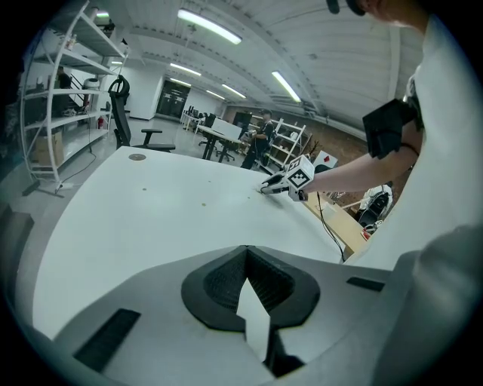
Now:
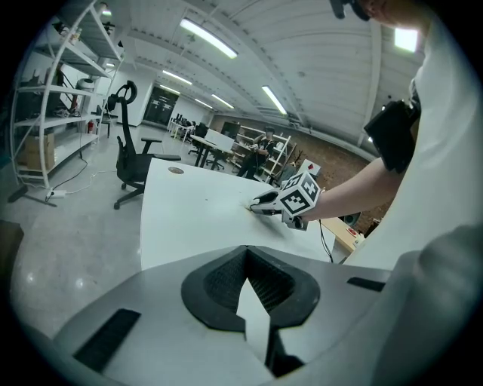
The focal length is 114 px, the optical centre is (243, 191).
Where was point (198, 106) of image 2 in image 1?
[211, 98]
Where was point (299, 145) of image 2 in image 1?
[315, 136]
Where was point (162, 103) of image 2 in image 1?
[174, 96]
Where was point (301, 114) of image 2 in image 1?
[316, 102]
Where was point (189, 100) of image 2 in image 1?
[200, 92]
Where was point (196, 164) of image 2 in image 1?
[203, 155]
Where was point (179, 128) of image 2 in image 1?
[192, 120]
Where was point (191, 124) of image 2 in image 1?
[203, 115]
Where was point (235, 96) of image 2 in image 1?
[247, 85]
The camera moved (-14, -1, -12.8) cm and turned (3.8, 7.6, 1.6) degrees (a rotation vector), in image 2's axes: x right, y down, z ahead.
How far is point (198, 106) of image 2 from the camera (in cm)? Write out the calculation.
Match in image 1: (211, 98)
Lens distortion: too large to triangulate
Estimated depth ≈ 503.5 cm
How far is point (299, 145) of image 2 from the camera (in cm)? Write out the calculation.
Match in image 1: (315, 136)
Lens distortion: too large to triangulate
Estimated depth ≈ 378.5 cm
